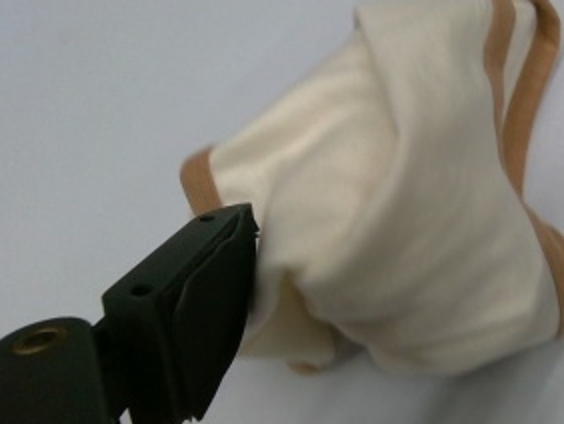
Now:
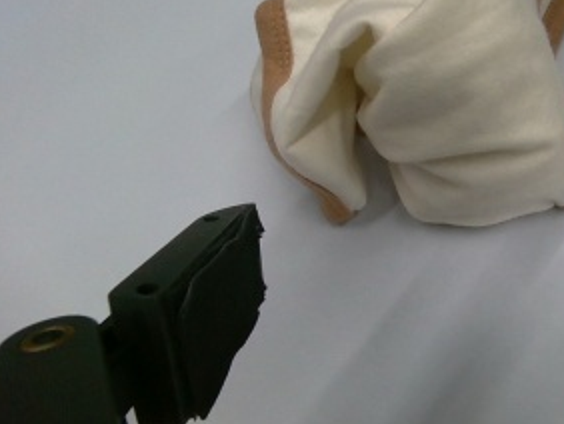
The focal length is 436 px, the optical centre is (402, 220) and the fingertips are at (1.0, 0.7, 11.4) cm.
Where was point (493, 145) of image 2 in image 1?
[457, 333]
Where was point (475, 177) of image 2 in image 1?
[442, 354]
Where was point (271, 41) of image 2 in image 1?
[199, 205]
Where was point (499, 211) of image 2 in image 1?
[476, 360]
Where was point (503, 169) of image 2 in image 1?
[472, 345]
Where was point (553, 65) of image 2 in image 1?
[518, 226]
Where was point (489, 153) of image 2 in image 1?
[453, 334]
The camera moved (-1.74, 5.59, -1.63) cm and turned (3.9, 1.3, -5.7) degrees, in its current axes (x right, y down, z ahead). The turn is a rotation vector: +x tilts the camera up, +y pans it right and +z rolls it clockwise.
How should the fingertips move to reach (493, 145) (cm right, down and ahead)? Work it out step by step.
In image 1: (457, 333)
Lens distortion: small
With the camera's turn undone = (457, 333) rotated by (-3.9, -1.3, 5.7) degrees = (435, 369)
Disparity in y = 369 - 145 = 224 px
Pixels from centre = 369 - 220 = 149 px
Depth = (focal length · move down - pixels from centre · move ahead) / disparity = (436 · 5.59 - 149 · (-1.63)) / 224 = (2437.24 - (-242.87)) / 224 = 2680.11 / 224 = 12.0 cm
Right of the camera = (x - centre x) · depth / focal length = (493 - 402) · 12.0 / 436 = 2.5 cm
Down from the camera = (y - centre y) · depth / focal length = (145 - 220) · 12.0 / 436 = -2.1 cm
Offset = (right, down, depth) - fingertips = (2.5, -2.1, 12.0) - (1.0, 0.7, 11.4) = (1.5, -2.8, 0.6) cm
Would closing now pinch that exact spot? no
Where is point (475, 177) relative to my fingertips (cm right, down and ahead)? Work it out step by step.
In image 1: (442, 354)
Lens distortion: small
With the camera's turn undone = (442, 354) rotated by (-3.9, -1.3, 5.7) degrees = (418, 390)
Disparity in y = 390 - 177 = 213 px
Pixels from centre = 390 - 220 = 170 px
Depth = (focal length · move down - pixels from centre · move ahead) / disparity = (436 · 5.59 - 170 · (-1.63)) / 213 = (2437.24 - (-277.1)) / 213 = 2714.34 / 213 = 12.7 cm
Right of the camera = (x - centre x) · depth / focal length = (475 - 402) · 12.7 / 436 = 2.1 cm
Down from the camera = (y - centre y) · depth / focal length = (177 - 220) · 12.7 / 436 = -1.3 cm
Offset = (right, down, depth) - fingertips = (2.1, -1.3, 12.7) - (1.0, 0.7, 11.4) = (1.1, -2.0, 1.3) cm
Would closing now pinch that exact spot? no
